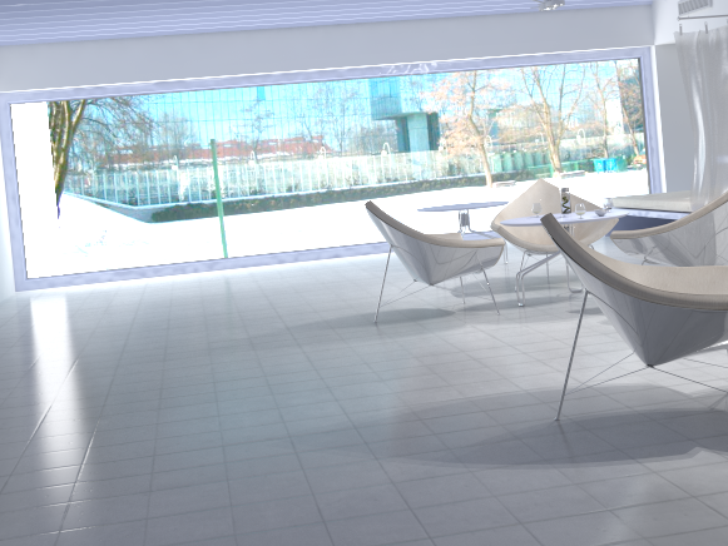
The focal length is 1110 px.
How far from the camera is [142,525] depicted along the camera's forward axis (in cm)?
334

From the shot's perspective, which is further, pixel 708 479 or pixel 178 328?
pixel 178 328

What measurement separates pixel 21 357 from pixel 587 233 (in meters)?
3.96

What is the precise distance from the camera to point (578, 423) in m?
4.01

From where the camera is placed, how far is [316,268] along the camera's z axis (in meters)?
10.9

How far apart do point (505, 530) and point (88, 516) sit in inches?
51.7

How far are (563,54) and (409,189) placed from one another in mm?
2637

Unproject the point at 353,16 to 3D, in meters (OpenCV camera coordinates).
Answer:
(-0.10, -2.60, 11.15)

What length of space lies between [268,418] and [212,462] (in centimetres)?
62

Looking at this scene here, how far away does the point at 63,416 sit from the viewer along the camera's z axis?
501cm

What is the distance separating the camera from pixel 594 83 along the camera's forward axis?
1385 cm

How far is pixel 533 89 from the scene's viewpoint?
13719mm

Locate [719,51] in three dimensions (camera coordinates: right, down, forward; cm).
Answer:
(302, -188, 924)

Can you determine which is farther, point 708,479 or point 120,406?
point 120,406

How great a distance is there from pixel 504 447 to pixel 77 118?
33.3 ft

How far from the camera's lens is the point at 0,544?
330 centimetres

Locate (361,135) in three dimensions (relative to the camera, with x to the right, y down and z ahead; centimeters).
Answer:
(-3, -167, 1344)

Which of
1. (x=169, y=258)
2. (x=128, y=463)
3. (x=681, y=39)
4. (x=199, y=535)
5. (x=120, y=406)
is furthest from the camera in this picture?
(x=169, y=258)

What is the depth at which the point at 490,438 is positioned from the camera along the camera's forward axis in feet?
12.9

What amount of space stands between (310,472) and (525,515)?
887mm

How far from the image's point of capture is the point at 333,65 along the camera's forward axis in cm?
1154

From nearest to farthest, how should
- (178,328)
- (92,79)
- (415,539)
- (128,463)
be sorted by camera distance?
(415,539)
(128,463)
(178,328)
(92,79)
